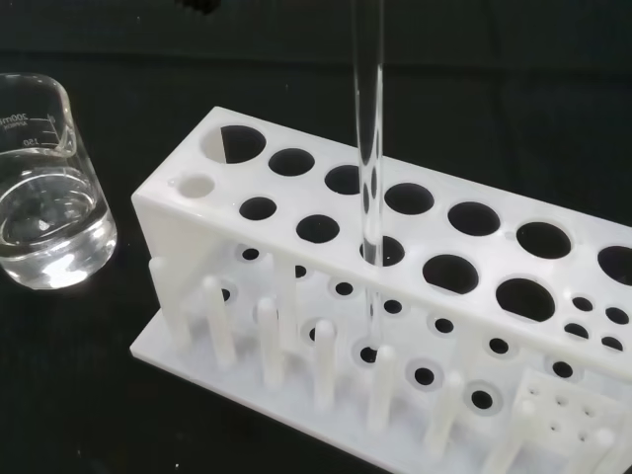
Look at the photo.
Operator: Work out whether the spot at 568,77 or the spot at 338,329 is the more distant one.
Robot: spot at 568,77
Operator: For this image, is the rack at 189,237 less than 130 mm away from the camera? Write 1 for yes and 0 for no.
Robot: 0
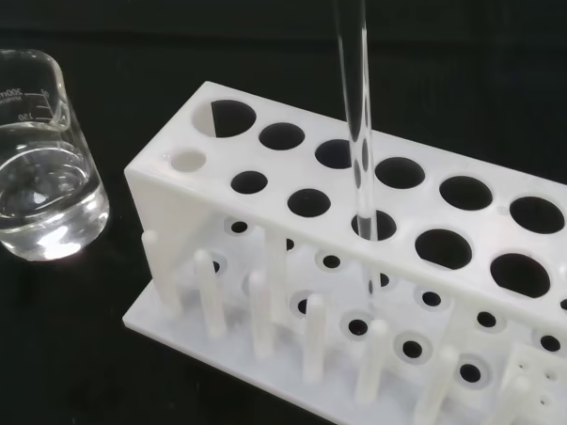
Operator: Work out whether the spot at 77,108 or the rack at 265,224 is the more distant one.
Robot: spot at 77,108
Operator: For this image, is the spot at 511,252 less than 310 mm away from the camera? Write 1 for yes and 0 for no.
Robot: 1
